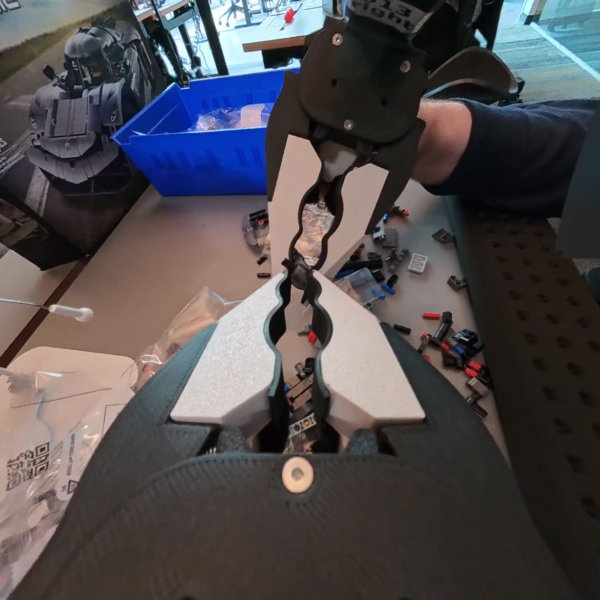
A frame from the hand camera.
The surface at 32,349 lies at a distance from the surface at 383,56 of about 43.4 cm.
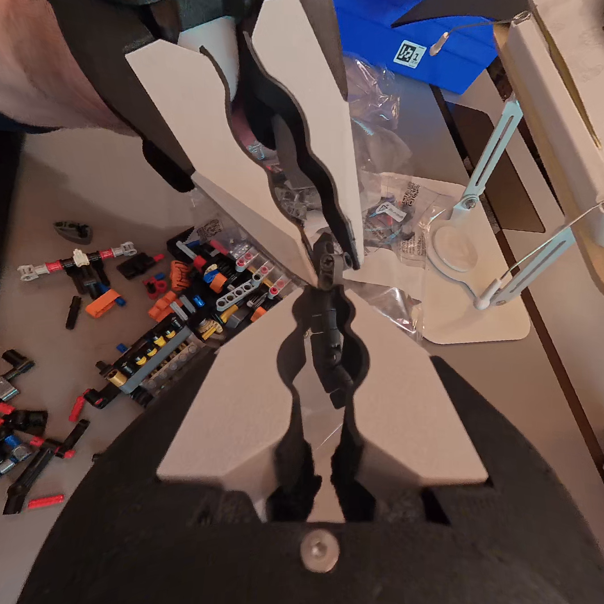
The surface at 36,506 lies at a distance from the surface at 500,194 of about 59.6 cm.
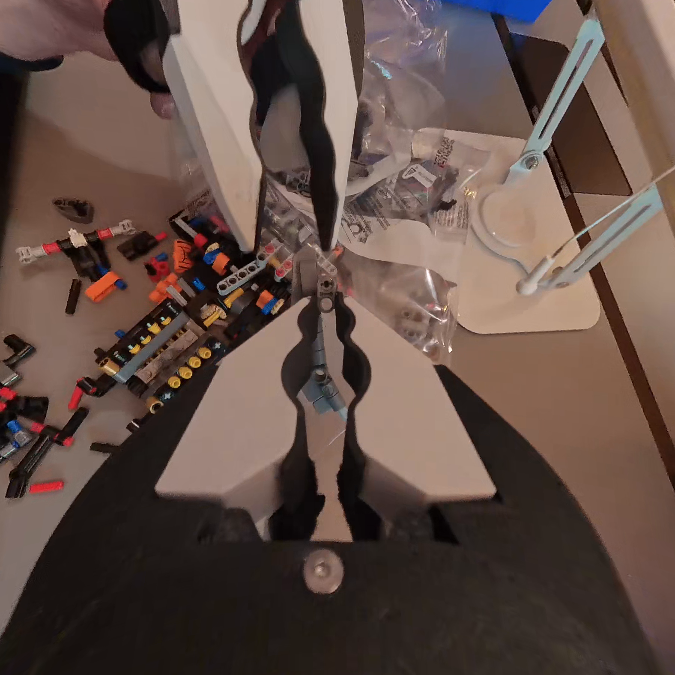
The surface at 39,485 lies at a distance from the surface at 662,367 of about 51.3 cm.
